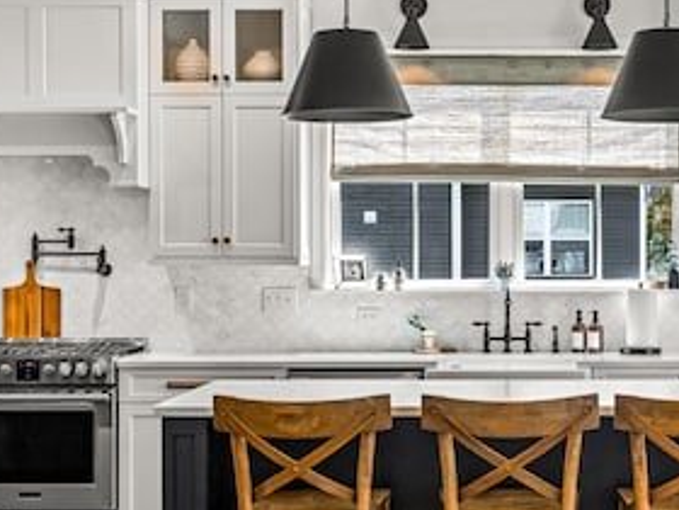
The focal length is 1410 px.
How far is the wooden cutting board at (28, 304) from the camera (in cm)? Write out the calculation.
Edge pixels: (32, 259), (32, 339)
Physical size ≈ 37.5 cm
Apparent size = 339 − 259 = 80 px
Distance = focal length × physical size ÷ apparent size = 1410 × 37.5 ÷ 80 = 660.9 cm
